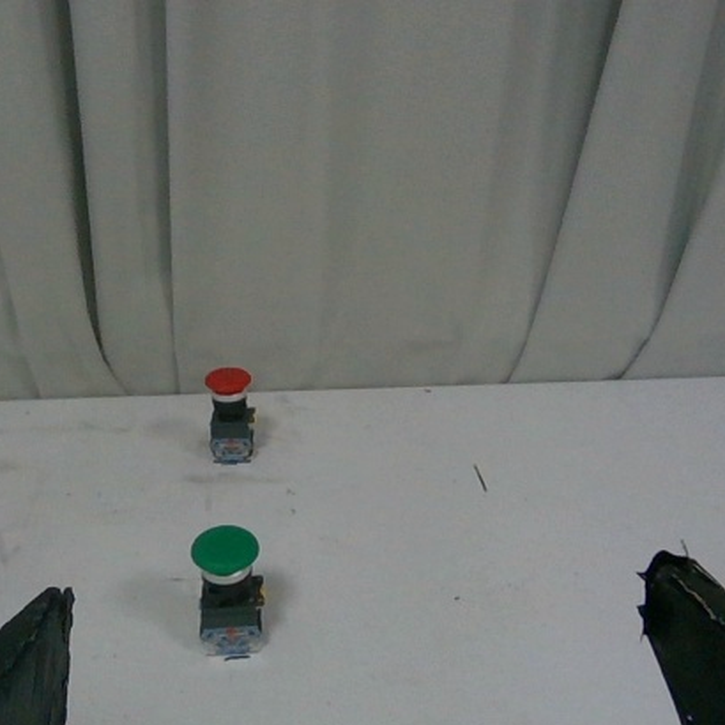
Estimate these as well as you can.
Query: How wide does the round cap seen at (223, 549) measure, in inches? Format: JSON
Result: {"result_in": 1.4}
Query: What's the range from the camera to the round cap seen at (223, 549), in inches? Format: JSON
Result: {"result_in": 15.5}
